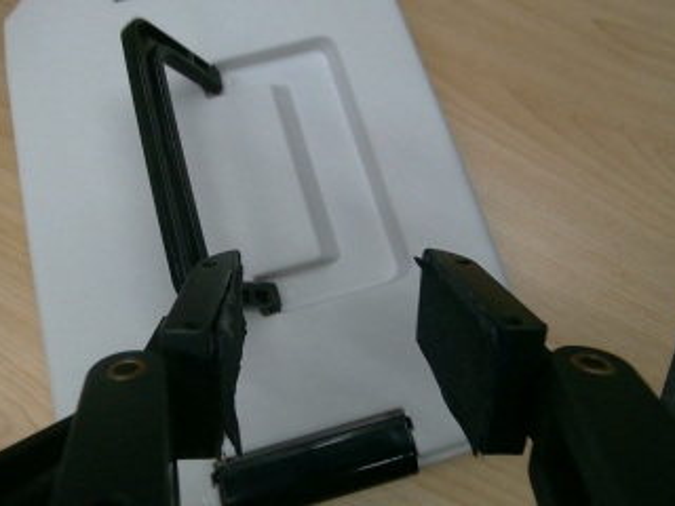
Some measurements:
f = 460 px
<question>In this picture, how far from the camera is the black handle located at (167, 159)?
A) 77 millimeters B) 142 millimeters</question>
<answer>B</answer>
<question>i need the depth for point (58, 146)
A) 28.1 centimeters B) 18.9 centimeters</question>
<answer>B</answer>
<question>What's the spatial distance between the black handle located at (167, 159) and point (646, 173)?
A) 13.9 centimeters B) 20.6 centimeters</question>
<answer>B</answer>
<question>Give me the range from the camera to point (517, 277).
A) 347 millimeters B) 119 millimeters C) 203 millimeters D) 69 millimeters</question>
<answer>C</answer>
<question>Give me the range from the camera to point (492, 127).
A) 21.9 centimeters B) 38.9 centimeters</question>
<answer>A</answer>
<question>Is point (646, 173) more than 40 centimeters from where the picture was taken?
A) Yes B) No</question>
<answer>B</answer>
